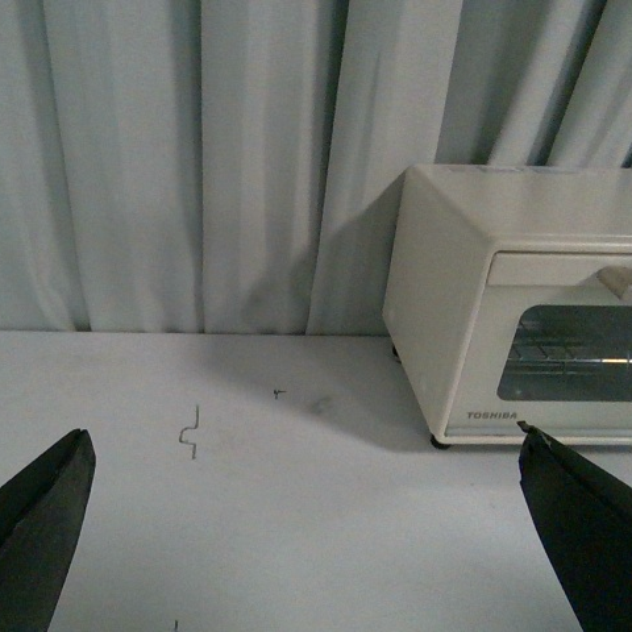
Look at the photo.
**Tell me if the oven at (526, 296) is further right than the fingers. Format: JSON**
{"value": true}

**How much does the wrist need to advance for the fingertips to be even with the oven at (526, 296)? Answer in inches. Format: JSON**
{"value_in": 9.4}

